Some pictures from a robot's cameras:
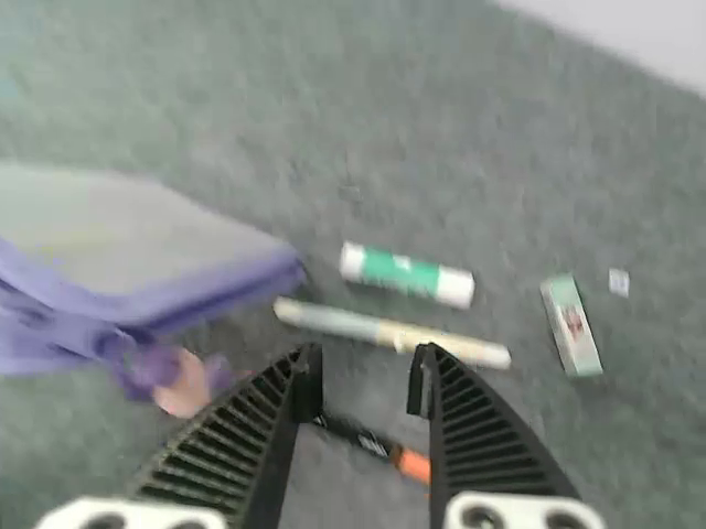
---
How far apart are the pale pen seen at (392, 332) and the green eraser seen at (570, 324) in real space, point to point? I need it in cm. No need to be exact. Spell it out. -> eleven centimetres
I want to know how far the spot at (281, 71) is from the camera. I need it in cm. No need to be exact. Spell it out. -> thirty-seven centimetres
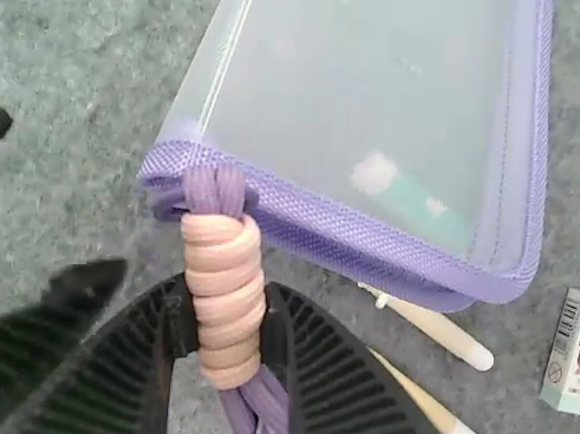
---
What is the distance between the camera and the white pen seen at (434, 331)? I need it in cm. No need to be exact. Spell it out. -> twenty-eight centimetres
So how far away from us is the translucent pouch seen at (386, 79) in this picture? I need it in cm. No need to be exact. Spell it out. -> twenty-six centimetres
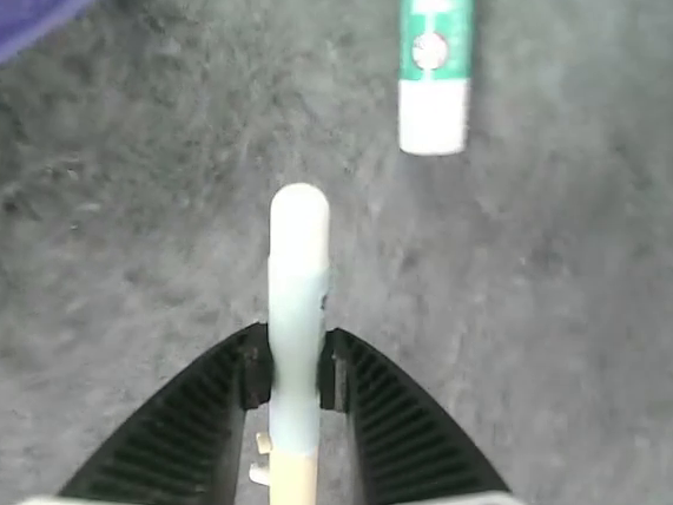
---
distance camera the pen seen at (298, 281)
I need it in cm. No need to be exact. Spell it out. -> twelve centimetres
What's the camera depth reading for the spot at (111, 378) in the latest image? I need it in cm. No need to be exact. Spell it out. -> twenty-two centimetres
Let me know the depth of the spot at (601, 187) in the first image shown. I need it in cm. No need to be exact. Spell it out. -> thirty-four centimetres
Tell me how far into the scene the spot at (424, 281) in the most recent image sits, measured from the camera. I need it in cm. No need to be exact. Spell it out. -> twenty-one centimetres
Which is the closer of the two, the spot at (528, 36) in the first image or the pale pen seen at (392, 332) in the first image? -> the pale pen seen at (392, 332) in the first image
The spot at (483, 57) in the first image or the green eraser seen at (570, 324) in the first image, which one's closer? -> the green eraser seen at (570, 324) in the first image
